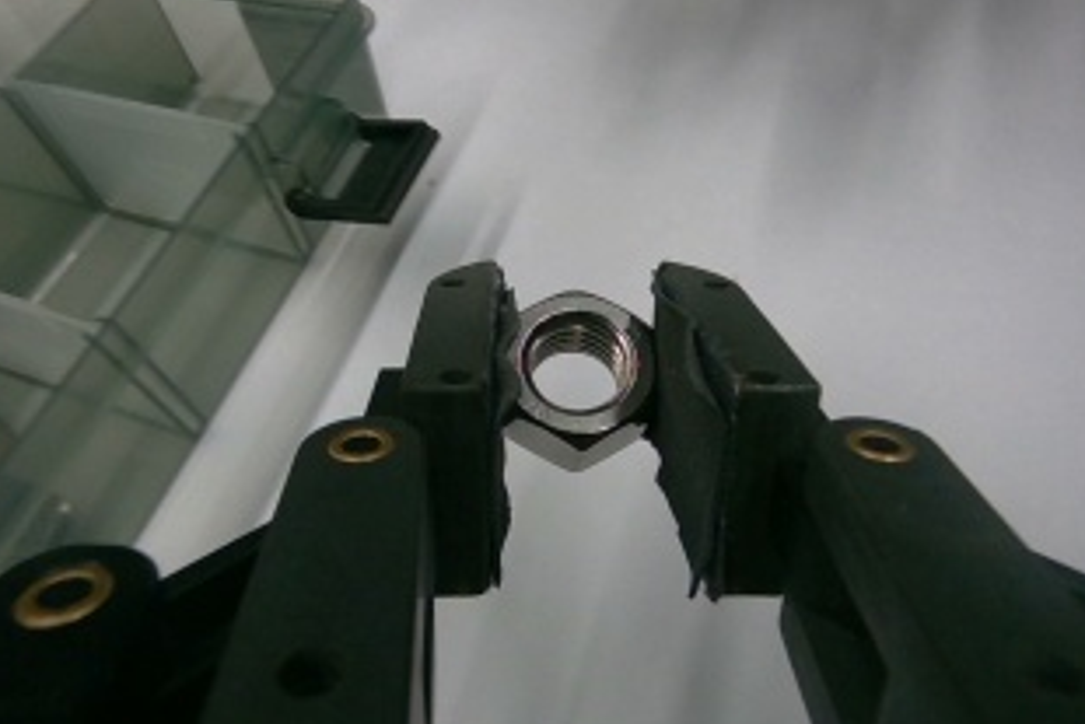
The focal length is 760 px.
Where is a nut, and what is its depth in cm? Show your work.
Location: (572, 323)
Edge pixels: (573, 470), (588, 296)
Span in pixels = sqrt((588 - 573)^2 + (470 - 296)^2) = 175 px
Real span ≈ 2.3 cm
Distance = focal length * real span / span in pixels = 760 * 2.3 / 175 = 10.0 cm
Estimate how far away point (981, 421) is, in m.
0.148
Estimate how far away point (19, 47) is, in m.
0.230
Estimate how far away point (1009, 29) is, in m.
0.206
